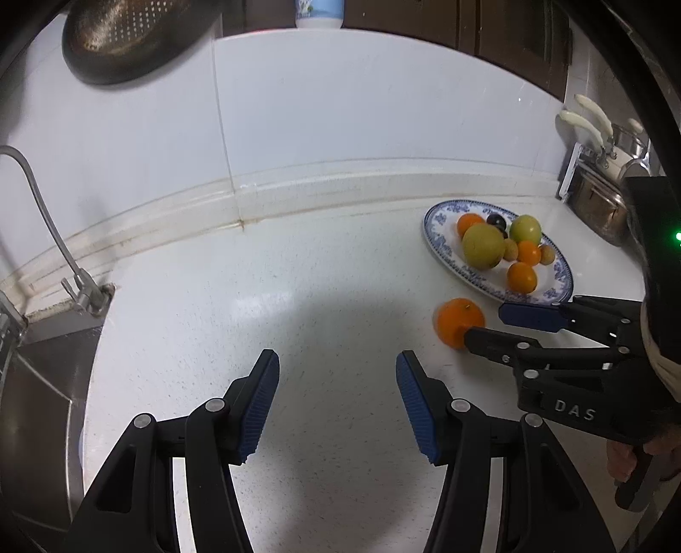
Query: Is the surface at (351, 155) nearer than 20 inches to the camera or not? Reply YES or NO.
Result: YES
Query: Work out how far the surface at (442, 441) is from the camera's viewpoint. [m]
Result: The camera is 0.063 meters from the surface at (442, 441).
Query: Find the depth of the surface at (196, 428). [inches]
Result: Around 2.4 inches.
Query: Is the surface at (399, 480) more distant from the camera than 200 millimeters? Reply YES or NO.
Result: NO
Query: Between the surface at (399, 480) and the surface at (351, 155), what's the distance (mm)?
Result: ~349 millimeters
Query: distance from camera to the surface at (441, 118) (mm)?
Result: Estimated at 296 millimeters.
